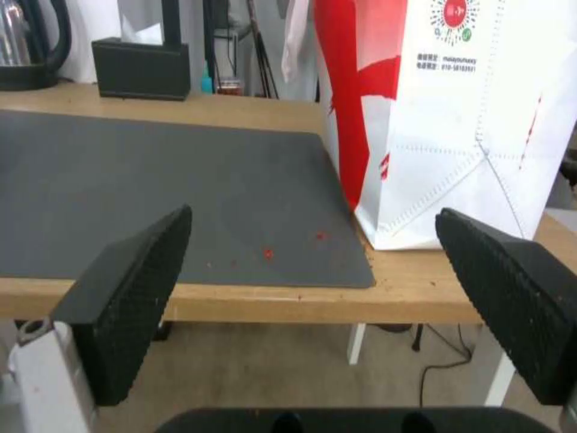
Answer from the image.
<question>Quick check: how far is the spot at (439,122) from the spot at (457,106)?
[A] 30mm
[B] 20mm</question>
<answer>B</answer>
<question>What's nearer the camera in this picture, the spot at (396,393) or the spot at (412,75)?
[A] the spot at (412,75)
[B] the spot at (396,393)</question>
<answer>A</answer>
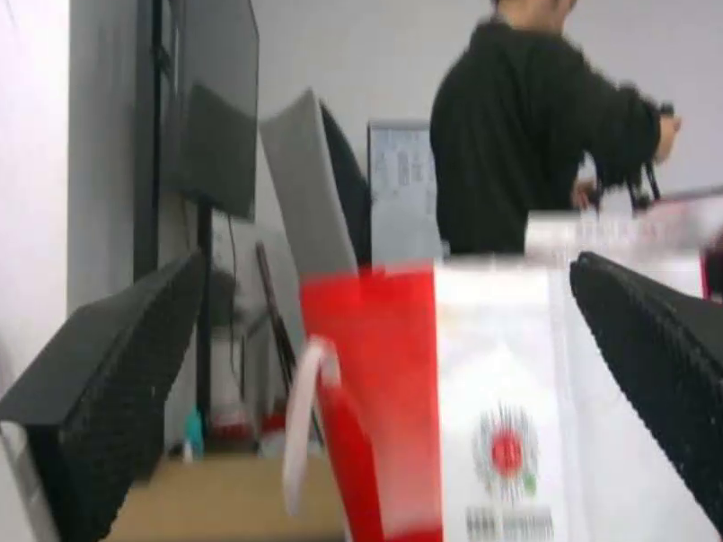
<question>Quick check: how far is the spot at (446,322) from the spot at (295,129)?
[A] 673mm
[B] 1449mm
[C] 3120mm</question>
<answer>B</answer>
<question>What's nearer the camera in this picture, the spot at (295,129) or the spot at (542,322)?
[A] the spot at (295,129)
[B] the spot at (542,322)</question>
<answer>B</answer>
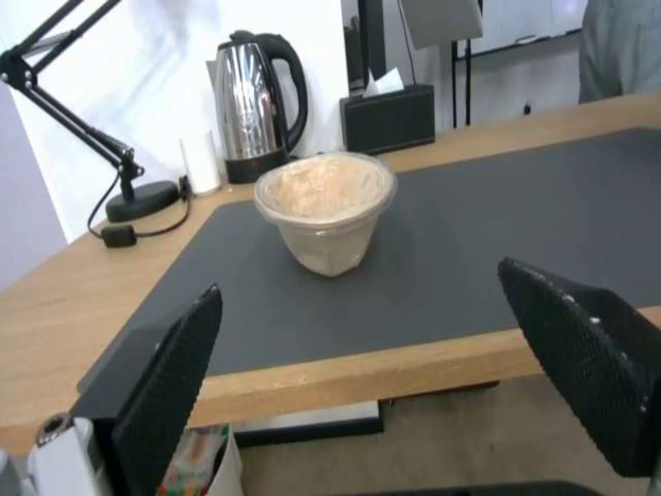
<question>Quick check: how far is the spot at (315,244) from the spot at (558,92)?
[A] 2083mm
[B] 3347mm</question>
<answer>B</answer>
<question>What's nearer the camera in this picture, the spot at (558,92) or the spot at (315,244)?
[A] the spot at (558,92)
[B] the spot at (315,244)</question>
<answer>B</answer>
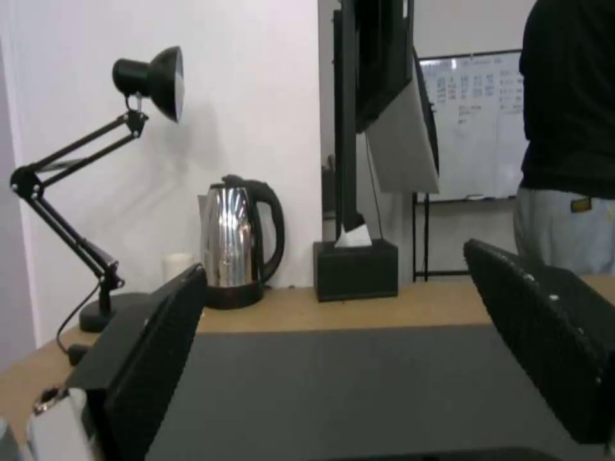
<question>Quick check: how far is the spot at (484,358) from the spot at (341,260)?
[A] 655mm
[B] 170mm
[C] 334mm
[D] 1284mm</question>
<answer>C</answer>
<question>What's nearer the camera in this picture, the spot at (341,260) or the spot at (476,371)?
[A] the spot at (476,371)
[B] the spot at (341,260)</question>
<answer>A</answer>
